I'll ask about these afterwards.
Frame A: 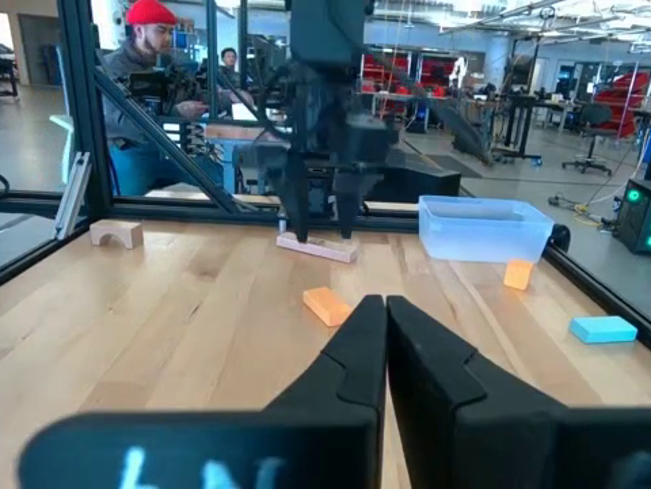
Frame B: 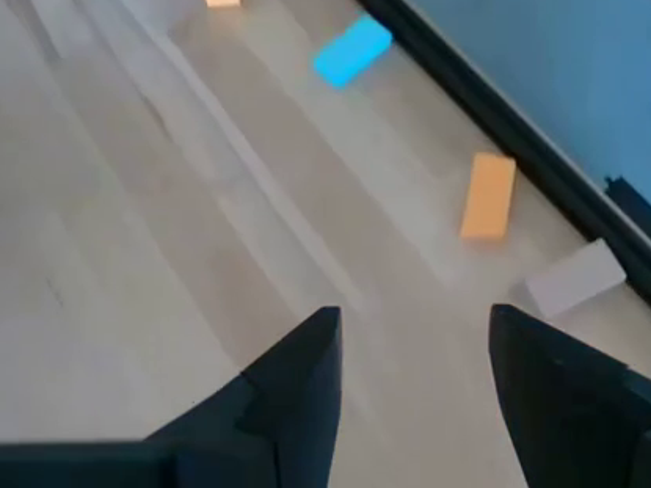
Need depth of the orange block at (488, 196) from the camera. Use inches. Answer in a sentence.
Looking through the camera, the orange block at (488, 196) is about 13.6 in away.
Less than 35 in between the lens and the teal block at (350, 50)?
Yes.
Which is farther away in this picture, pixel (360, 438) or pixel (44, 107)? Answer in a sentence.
Out of pixel (360, 438) and pixel (44, 107), the one further from the camera is pixel (44, 107).
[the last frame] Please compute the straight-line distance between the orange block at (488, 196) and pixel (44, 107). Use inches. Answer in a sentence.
Between the orange block at (488, 196) and pixel (44, 107), the distance is 13.8 in.
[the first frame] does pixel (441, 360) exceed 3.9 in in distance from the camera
No.
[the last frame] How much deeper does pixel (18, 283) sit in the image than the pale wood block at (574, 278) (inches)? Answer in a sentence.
The depth offset of pixel (18, 283) relative to the pale wood block at (574, 278) is 2.4 in.
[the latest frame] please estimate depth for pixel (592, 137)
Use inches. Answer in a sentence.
From where the picture was taken, pixel (592, 137) is about 48.3 in away.
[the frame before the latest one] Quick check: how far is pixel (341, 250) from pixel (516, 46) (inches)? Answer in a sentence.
The segment joining pixel (341, 250) and pixel (516, 46) has a length of 175.1 in.
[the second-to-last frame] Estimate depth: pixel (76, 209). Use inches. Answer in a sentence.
Pixel (76, 209) appears at a camera distance of 27.9 in.
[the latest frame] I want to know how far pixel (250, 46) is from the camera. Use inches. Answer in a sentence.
Measured from the camera, pixel (250, 46) is 16.8 in away.
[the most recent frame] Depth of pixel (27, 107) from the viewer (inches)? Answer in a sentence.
Pixel (27, 107) lies at roughly 16.6 in from the camera.
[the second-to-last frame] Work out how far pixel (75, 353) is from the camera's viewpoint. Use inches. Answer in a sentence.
In camera coordinates, pixel (75, 353) has a depth of 16.0 in.
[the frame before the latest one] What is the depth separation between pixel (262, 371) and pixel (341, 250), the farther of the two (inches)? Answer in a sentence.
Measured from the camera, pixel (341, 250) sits behind pixel (262, 371) by 9.8 in.
